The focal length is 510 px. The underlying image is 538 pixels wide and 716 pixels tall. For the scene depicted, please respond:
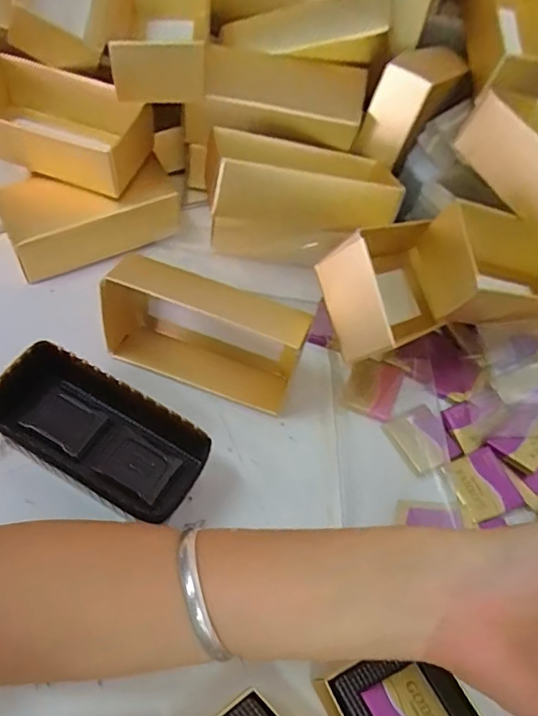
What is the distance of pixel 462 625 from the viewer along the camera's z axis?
0.17 meters

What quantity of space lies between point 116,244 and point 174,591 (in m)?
0.27

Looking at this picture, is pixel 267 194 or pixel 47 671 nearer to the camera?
pixel 47 671

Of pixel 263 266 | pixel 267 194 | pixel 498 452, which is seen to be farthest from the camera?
pixel 263 266

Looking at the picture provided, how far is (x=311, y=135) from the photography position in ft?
1.32

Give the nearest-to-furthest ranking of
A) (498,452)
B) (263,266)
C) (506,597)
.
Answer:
1. (506,597)
2. (498,452)
3. (263,266)

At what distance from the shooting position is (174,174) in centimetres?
45.0

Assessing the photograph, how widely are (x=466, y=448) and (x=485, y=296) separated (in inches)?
3.34

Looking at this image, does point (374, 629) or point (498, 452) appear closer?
point (374, 629)

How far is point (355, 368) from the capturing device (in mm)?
353

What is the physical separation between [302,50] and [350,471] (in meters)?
0.29

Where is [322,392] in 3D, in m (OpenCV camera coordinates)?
(0.032, 0.028, 0.343)

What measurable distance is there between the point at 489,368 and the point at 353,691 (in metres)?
0.22

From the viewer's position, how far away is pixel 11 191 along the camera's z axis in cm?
37.9

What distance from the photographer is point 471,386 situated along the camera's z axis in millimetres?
352

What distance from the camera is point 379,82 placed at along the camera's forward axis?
0.40 meters

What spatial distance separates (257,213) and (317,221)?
0.129 ft

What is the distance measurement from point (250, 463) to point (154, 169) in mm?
215

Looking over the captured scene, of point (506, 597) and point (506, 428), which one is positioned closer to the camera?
point (506, 597)

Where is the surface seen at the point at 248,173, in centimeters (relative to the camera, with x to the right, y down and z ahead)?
(-1.7, -9.6, 34.6)

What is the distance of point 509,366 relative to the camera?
35.9cm

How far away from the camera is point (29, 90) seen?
408mm

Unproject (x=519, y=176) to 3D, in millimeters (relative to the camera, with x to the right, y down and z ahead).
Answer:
(136, -88, 361)
